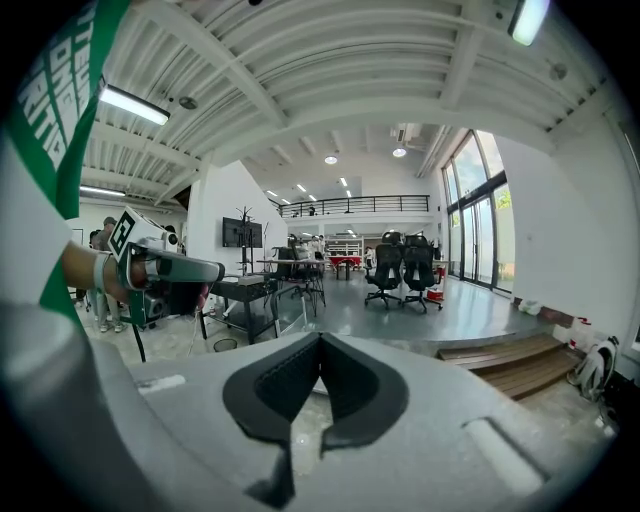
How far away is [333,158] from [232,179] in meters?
4.371

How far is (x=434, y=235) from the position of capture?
576.3 cm

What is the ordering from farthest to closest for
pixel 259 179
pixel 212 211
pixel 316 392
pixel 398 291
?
1. pixel 259 179
2. pixel 398 291
3. pixel 212 211
4. pixel 316 392

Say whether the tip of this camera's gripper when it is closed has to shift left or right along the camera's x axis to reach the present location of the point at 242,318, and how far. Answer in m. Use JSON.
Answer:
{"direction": "left", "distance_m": 0.974}

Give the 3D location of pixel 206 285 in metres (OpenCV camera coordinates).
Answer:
(-0.166, 0.039, 0.184)

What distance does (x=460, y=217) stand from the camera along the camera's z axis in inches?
156.81

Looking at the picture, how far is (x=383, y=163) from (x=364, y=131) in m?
1.950

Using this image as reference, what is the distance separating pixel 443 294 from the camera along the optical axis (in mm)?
2419

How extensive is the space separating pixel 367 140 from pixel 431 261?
19.869 ft

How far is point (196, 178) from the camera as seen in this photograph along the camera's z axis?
2.255 metres

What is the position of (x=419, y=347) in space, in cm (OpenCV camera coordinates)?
(98.5, 90.3, 124.7)

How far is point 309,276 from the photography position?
2.812 meters

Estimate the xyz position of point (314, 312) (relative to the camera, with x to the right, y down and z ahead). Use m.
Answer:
(-0.108, 0.748, 2.021)

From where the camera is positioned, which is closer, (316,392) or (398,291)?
(316,392)

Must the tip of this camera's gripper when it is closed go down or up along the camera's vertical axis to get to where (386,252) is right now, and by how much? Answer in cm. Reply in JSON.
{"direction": "up", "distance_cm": 14.5}

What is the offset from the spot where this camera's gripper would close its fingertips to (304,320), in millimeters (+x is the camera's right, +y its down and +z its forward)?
(-177, 587, 1383)

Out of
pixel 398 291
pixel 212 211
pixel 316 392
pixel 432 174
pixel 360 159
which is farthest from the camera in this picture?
pixel 360 159

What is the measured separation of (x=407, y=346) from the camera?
128.8 cm

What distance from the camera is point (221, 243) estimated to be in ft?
10.254

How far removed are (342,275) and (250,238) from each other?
3428mm

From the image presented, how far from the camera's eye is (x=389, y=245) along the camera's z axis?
217.6 cm

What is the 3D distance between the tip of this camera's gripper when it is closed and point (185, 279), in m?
0.162

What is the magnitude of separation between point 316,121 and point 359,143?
5881mm

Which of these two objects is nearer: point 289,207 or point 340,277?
point 340,277

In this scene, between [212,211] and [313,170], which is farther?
[313,170]

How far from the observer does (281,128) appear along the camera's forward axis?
1.497 metres

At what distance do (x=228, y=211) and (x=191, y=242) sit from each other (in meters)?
1.295
